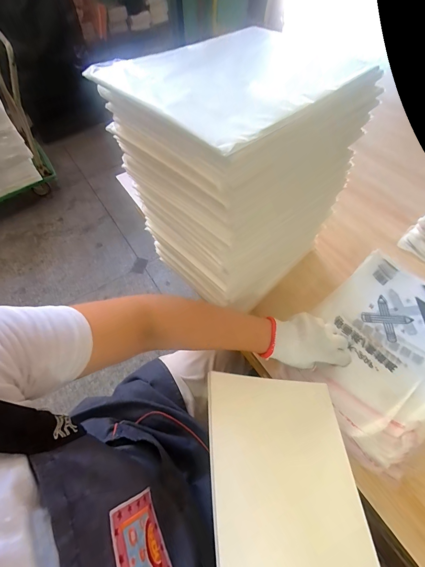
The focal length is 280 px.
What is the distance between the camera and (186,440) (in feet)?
1.61

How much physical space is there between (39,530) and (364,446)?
1.410 ft

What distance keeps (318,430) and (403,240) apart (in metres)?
0.48

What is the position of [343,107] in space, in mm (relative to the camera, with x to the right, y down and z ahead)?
(138, -184, 298)

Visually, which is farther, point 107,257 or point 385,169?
point 107,257

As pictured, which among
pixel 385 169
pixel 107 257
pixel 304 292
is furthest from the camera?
pixel 107 257

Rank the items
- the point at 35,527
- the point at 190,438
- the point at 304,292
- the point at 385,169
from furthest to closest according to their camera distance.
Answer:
the point at 385,169, the point at 304,292, the point at 190,438, the point at 35,527

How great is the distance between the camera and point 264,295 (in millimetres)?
545

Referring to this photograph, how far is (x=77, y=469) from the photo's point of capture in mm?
218

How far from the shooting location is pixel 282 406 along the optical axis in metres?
0.41

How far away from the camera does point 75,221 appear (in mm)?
1797

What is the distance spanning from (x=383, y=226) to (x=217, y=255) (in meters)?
0.51

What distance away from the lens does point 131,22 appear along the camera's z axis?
76.09 inches

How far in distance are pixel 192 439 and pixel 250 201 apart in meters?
0.42

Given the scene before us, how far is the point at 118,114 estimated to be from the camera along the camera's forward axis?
0.998ft

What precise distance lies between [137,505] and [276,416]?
0.699 feet

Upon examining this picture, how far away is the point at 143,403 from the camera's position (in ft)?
1.69

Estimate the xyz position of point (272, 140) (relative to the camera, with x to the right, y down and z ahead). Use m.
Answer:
(0.052, -0.125, 0.248)

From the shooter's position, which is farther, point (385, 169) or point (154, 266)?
point (154, 266)

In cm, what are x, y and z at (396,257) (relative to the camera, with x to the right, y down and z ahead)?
(37.9, -5.4, 58.7)

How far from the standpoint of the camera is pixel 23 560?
0.508 feet

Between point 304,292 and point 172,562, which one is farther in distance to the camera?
point 304,292

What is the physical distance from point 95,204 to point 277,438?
6.312 feet
